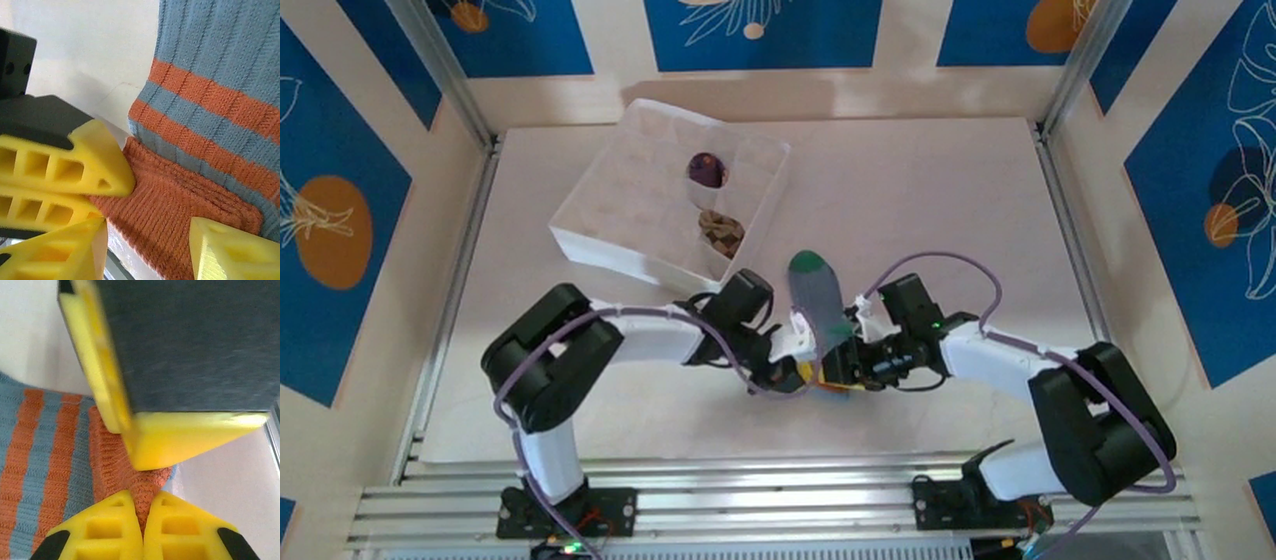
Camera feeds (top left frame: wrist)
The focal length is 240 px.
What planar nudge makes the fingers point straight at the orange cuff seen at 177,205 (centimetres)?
1.1 centimeters right / 0.7 centimeters up.

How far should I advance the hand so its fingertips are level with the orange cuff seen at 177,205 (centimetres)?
~0.6 centimeters.

